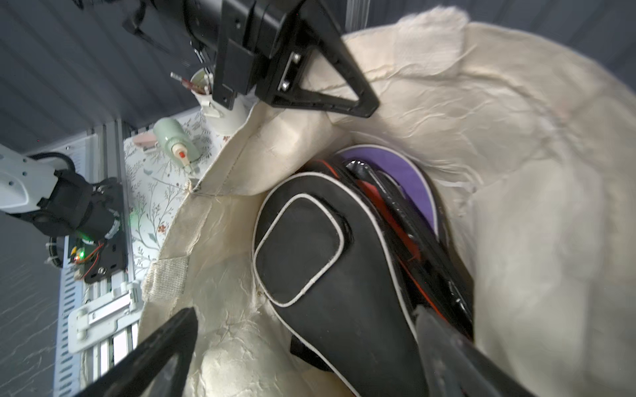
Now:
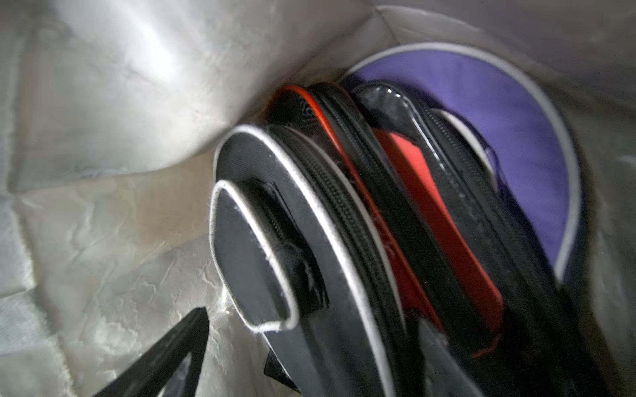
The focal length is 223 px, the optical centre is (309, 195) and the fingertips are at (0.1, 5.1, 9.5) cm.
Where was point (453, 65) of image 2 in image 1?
[381, 153]
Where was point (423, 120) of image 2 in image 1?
[374, 173]
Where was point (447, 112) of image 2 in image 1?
[382, 171]
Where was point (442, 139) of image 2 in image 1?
[383, 181]
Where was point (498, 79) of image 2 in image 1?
[397, 159]
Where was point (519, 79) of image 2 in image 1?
[405, 159]
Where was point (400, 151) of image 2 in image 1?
[366, 187]
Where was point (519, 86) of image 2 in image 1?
[405, 161]
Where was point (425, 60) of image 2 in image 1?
[369, 151]
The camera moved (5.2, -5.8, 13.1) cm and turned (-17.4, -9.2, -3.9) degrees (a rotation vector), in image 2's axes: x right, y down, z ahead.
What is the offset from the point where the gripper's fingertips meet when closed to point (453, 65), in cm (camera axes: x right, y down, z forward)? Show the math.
Match in image 1: (381, 153)
Lens distortion: small, but non-square pixels can throw off triangulation
Estimated depth ≈ 11.0 cm
Right of the camera ≈ 7.1 cm
Down from the camera ≈ -6.0 cm
From the fingertips = (right, down, depth) - fingertips = (7.1, -6.0, 11.0) - (0.1, 5.1, 9.5) = (7.0, -11.1, 1.5) cm
Between the fingers? no
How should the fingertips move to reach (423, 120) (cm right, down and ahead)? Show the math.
Match in image 1: (374, 173)
Lens distortion: small, but non-square pixels can throw off triangulation
Estimated depth ≈ 10.9 cm
Right of the camera ≈ 5.6 cm
Down from the camera ≈ -3.4 cm
From the fingertips = (right, down, depth) - fingertips = (5.6, -3.4, 10.9) - (0.1, 5.1, 9.5) = (5.5, -8.5, 1.4) cm
Between the fingers? no
